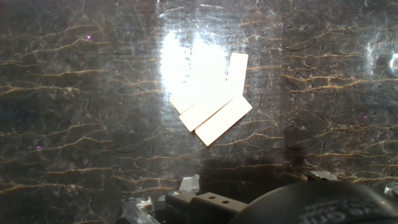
Farther one, pixel [245, 201] or the Jenga at [208, 103]? Pixel [245, 201] sits farther back.
Say how far pixel [100, 157] is from the Jenga at [208, 103]. About 195 mm.
What's the distance to pixel [100, 157] from the camera position? 426 mm or so.
Find the distance between pixel [86, 26] and the camera. That's 421 mm.
Tell me the distance from the viewpoint to pixel [219, 173]. The camera is 425 mm from pixel [219, 173].
Could you tell me how far apart pixel [86, 26] and pixel [245, 201] really are? Approximately 353 mm.
depth from camera for pixel [62, 69] Approximately 423 mm.
If I'm looking through this camera, how far away is pixel [73, 190]? About 427 mm.
